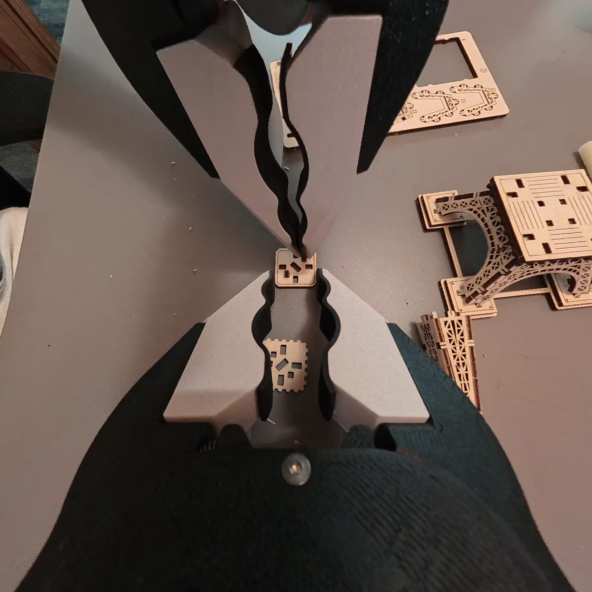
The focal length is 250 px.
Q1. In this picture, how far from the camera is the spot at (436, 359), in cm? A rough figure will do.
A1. Approximately 13cm.

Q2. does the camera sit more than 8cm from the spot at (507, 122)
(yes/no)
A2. yes

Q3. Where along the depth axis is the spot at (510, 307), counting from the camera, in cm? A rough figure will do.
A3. Roughly 14cm from the viewpoint.

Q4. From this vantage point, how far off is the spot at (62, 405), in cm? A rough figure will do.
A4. Estimated at 14cm.

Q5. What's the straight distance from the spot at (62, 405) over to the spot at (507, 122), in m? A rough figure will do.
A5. About 0.34m.

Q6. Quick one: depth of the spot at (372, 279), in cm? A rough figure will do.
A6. It's about 15cm away.

